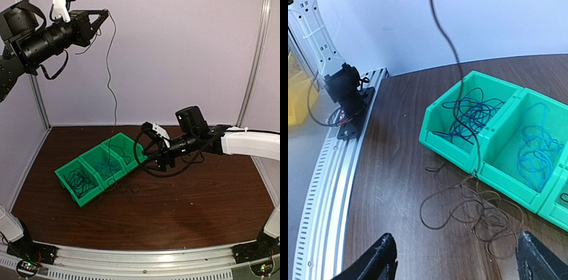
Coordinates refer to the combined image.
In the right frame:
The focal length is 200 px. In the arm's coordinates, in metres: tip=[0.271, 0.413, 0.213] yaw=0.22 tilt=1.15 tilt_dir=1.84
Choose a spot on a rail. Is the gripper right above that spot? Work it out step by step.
Rail: pixel (322, 192)
Spot straight below the gripper: (473, 269)
Gap right in the picture ≈ -0.311 m
Gap up in the picture ≈ 0.128 m
Picture right, in the arm's axes = (cos(yaw), sin(yaw)) = (cos(0.22), sin(0.22)) = (0.976, 0.218)
Picture up, in the arm's axes = (-sin(yaw), cos(yaw)) = (-0.218, 0.976)
Move = gap right × picture right + gap up × picture up = -0.311 × (0.976, 0.218) + 0.128 × (-0.218, 0.976) = (-0.331, 0.057) m
Target = tip + move = (0.271, 0.413) + (-0.331, 0.057) = (-0.060, 0.470) m
Length of the move = √((-0.331)² + 0.057²) = 0.336 m
Lined up (within 0.02 m)? 0.336 ≥ 0.02, so no
